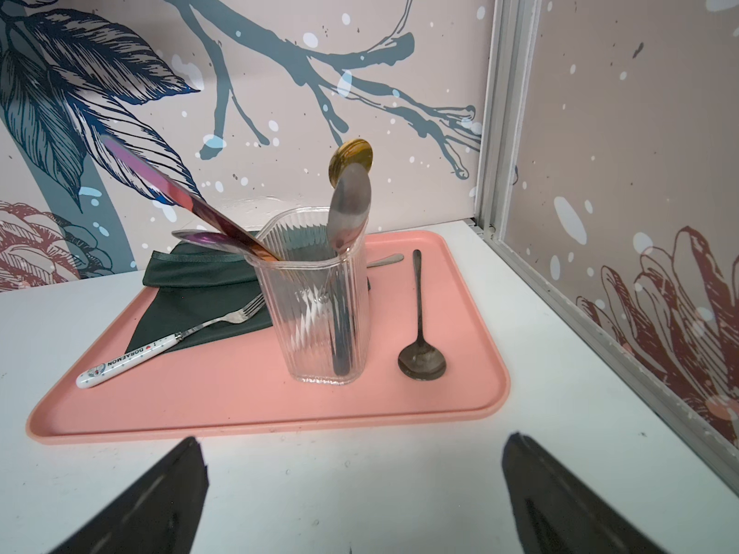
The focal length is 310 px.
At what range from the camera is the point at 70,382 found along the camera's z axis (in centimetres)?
26.8

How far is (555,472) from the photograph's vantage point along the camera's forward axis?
77mm

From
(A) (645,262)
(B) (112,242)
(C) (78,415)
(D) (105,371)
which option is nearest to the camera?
(C) (78,415)

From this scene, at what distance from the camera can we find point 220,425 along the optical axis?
0.764ft

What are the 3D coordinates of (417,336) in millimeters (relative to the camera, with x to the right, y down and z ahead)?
(43, 50, 287)

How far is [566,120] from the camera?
1.183ft

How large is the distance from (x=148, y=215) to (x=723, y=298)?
64.6 centimetres

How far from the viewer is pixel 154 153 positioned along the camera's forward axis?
427 millimetres

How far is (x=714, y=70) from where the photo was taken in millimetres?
228

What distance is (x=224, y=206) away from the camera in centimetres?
47.7

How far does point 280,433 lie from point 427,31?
486mm

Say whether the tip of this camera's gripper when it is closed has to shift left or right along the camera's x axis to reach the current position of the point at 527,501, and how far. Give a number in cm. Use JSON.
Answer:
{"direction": "right", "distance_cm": 4.6}

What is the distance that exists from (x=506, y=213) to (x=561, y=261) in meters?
0.126

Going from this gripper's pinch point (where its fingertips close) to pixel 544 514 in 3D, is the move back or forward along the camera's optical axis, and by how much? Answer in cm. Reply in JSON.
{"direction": "back", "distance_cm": 1.7}

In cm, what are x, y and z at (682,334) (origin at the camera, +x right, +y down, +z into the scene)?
(26.3, 4.5, 27.6)

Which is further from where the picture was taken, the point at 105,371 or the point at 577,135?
the point at 577,135

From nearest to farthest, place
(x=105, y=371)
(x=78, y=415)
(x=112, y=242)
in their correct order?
(x=78, y=415) < (x=105, y=371) < (x=112, y=242)

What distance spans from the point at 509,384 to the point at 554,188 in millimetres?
269

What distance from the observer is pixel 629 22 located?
277 mm

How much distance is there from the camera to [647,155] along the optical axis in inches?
11.05

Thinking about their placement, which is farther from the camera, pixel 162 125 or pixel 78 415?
pixel 162 125

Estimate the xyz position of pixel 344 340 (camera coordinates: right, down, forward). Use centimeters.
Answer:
(-2.0, 4.5, 23.8)

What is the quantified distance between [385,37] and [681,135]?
0.342 m

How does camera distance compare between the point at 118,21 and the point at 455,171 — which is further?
the point at 455,171

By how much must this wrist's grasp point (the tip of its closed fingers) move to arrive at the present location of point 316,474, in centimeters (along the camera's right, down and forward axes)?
(-3.1, 7.1, 10.9)

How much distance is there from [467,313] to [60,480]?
0.344m

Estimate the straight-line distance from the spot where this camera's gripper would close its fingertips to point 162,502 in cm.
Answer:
5.1
